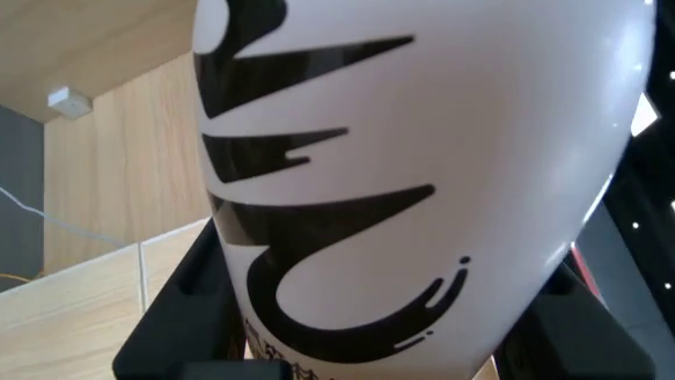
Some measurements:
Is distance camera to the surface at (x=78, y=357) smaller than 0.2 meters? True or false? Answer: false
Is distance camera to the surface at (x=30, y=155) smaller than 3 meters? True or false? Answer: true
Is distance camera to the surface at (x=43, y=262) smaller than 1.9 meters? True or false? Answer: true
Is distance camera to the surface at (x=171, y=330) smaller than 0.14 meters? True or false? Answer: true
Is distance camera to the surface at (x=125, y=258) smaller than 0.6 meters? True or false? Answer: true
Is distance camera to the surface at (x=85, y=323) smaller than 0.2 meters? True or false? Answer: false
